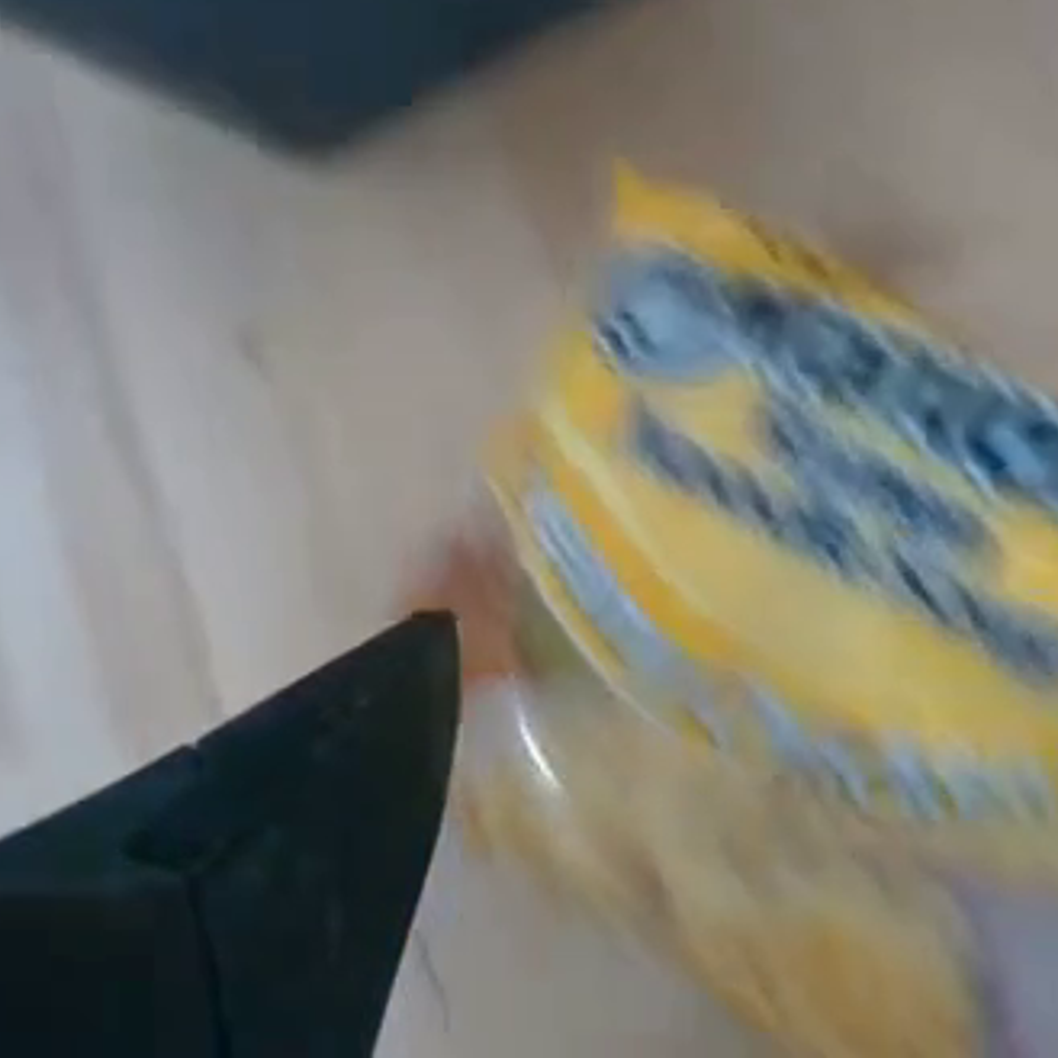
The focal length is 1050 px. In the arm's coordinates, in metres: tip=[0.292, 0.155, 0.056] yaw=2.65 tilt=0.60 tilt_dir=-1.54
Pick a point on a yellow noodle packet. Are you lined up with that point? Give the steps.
Yellow noodle packet: at (930, 512)
Spot straight below the gripper: (832, 658)
Offset right in the image ≈ 0.014 m
Offset up in the image ≈ 0.019 m
Image right, in the arm's axes = (cos(yaw), sin(yaw)) = (cos(2.65), sin(2.65)) = (-0.882, 0.472)
Image up, in the arm's axes = (-sin(yaw), cos(yaw)) = (-0.472, -0.882)
Move = offset right × image right + offset up × image up = 0.014 × (-0.882, 0.472) + 0.019 × (-0.472, -0.882) = (-0.021, -0.010) m
Goal = tip + move = (0.292, 0.155) + (-0.021, -0.010) = (0.271, 0.145) m
Distance to move = √((-0.021)² + (-0.010)²) = 0.023 m
Lined up (within 0.02 m)? 0.023 ≥ 0.02, so no
